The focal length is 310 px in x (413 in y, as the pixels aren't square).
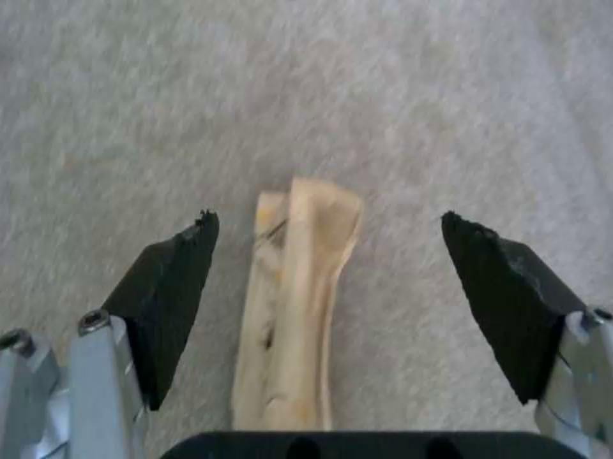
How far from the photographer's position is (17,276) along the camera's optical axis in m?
0.175

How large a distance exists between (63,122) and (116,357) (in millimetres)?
185

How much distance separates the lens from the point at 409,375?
9.92 inches

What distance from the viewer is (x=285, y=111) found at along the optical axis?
253 millimetres

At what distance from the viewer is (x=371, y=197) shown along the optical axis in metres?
0.269

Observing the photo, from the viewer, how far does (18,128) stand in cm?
18.7

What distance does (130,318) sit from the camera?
0.251 feet

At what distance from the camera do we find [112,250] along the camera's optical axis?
193 mm

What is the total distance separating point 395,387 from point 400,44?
24.5cm

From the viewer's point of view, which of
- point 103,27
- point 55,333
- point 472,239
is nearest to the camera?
point 472,239

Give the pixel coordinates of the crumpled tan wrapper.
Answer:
[296,299]

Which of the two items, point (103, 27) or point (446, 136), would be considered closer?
point (103, 27)

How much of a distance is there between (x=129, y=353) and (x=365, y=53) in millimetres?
282

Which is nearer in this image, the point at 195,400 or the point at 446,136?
the point at 195,400

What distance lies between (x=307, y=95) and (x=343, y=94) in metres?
0.036

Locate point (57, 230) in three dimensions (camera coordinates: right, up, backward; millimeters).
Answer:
(-150, 0, -185)

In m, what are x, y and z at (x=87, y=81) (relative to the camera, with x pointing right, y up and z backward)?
(-0.146, 0.074, -0.205)

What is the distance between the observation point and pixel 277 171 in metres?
0.241
